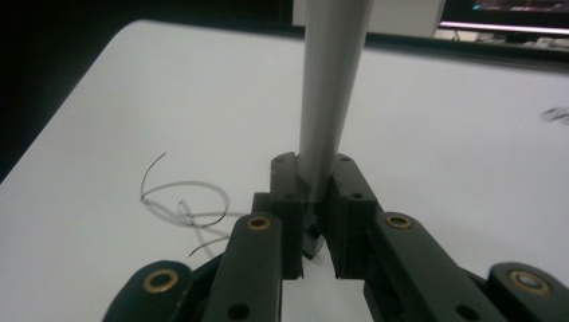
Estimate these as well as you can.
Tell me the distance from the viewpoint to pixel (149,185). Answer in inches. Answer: 7.4 inches
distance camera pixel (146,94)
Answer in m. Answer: 0.235 meters
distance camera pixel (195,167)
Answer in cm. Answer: 18.0 centimeters
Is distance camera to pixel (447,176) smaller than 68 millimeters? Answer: no
